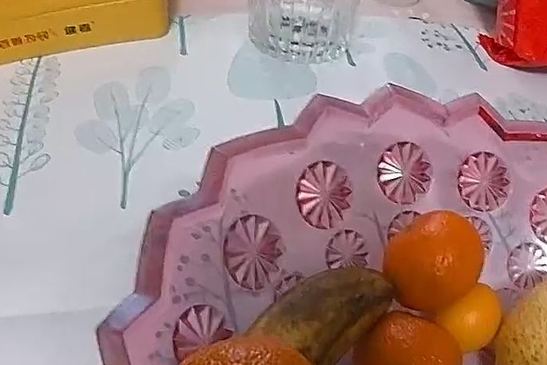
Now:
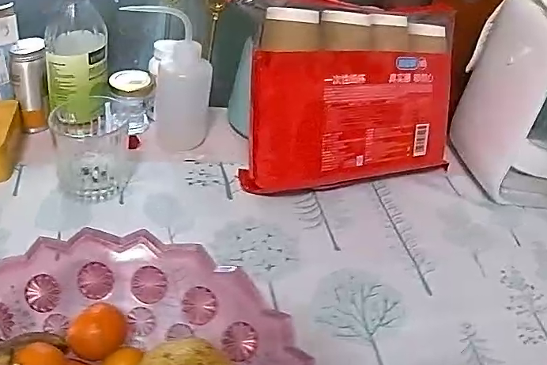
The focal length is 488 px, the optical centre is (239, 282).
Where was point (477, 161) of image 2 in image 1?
out of view
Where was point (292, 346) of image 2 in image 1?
out of view
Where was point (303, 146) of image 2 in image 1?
out of view
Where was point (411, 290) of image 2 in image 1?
out of view
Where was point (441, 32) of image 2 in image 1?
out of view
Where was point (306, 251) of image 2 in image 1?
out of view
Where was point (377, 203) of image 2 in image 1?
out of view
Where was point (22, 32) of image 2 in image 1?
out of view
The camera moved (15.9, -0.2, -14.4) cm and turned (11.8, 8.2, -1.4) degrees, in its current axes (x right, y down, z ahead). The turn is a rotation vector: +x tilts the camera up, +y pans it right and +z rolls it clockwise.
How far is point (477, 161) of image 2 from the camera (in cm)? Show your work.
Same point in image 1: out of view, so can't triangulate
Estimated depth ≈ 60.6 cm
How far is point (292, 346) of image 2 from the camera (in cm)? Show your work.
Same point in image 1: out of view, so can't triangulate
Estimated depth ≈ 33.4 cm
